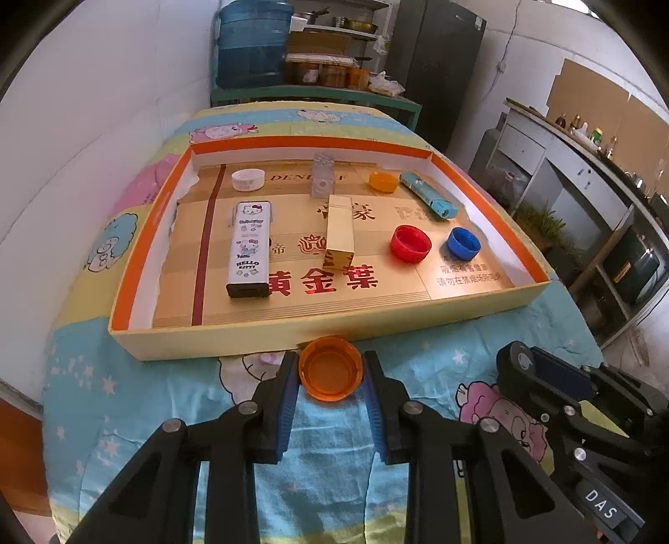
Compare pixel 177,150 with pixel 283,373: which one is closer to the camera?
Pixel 283,373
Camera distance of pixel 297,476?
3.6 inches
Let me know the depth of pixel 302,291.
6.1 inches
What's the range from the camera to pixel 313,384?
4.6 inches
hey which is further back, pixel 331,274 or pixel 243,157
Pixel 243,157
